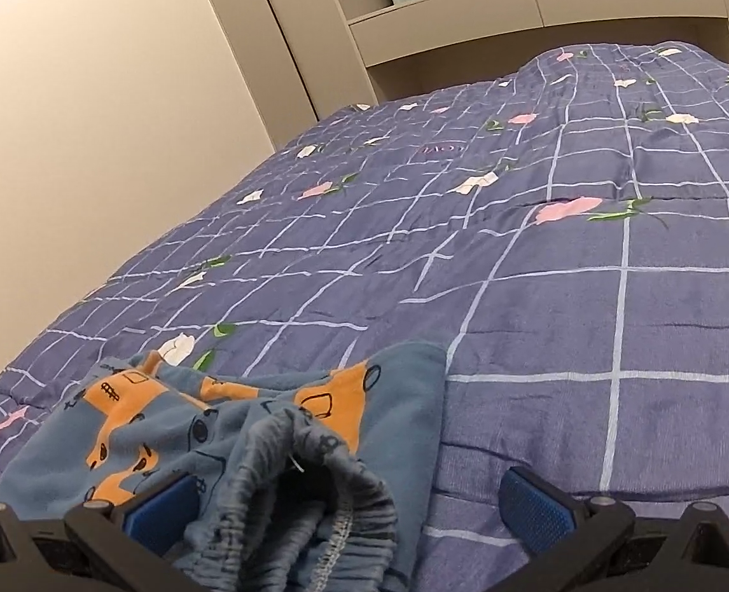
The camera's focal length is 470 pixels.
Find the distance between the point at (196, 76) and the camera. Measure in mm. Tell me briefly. It's about 1703 mm away.
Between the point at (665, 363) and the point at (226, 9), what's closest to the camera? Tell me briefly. The nearer one is the point at (665, 363).
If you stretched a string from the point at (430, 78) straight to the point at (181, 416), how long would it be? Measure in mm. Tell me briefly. I get 1898 mm.
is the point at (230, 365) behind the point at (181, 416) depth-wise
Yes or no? Yes
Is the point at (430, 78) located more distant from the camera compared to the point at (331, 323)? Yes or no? Yes
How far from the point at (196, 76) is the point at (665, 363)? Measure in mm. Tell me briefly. About 1979 mm apart.
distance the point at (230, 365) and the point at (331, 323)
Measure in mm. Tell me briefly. About 66 mm.
